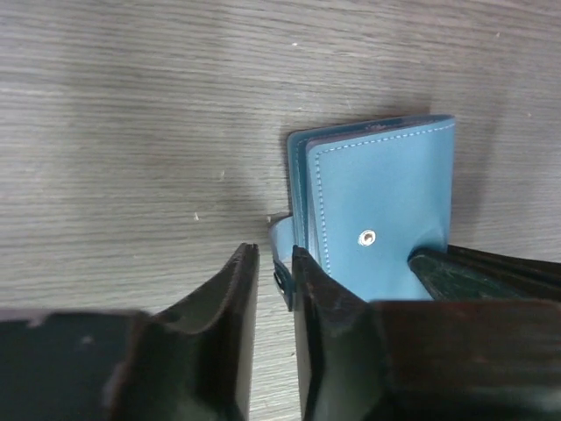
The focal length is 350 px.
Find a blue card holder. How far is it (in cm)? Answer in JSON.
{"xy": [371, 181], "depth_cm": 15.5}
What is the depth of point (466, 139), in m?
0.187
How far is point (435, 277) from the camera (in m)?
0.170
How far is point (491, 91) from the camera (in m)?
0.180
